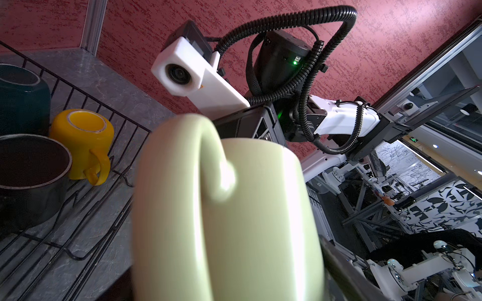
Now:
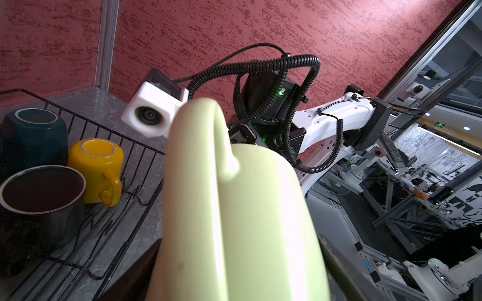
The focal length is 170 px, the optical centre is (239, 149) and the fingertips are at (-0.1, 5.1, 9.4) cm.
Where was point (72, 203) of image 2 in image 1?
[55, 180]
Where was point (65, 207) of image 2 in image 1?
[48, 184]
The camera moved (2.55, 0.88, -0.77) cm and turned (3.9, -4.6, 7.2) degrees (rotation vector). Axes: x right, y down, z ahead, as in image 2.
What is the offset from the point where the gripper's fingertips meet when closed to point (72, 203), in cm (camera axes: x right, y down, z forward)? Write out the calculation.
Same point in image 1: (55, 180)
Lens distortion: small
Without the rotation = (55, 180) rotated by (-3.9, 4.6, -7.2) degrees = (85, 210)
Parallax in x = 85 - 72 = 13 px
Pixels from centre = 85 - 239 = -154 px
Depth = (focal length * move right - pixels from centre * move ahead) / parallax = (170 * 2.55 - (-154) * (-0.77)) / 13 = (433.5 - 118.58) / 13 = 314.92 / 13 = 24.2 cm
Right of the camera: about -23.9 cm
Down from the camera: about 7.2 cm
From the fingertips = (right, down, depth) - fingertips = (-23.9, 7.2, 24.2) - (-0.1, 5.1, 9.4) = (-23.8, 2.1, 14.8) cm
Between the fingers? no
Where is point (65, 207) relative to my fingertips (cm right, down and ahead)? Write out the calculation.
Same point in image 1: (48, 184)
Lens distortion: small
Without the rotation = (48, 184) rotated by (-3.9, 4.6, -7.2) degrees = (79, 214)
Parallax in x = 79 - 65 = 14 px
Pixels from centre = 79 - 239 = -160 px
Depth = (focal length * move right - pixels from centre * move ahead) / parallax = (170 * 2.55 - (-160) * (-0.77)) / 14 = (433.5 - 123.2) / 14 = 310.3 / 14 = 22.2 cm
Right of the camera: about -22.8 cm
Down from the camera: about 7.1 cm
From the fingertips = (right, down, depth) - fingertips = (-22.8, 7.1, 22.2) - (-0.1, 5.1, 9.4) = (-22.7, 2.0, 12.8) cm
Between the fingers? no
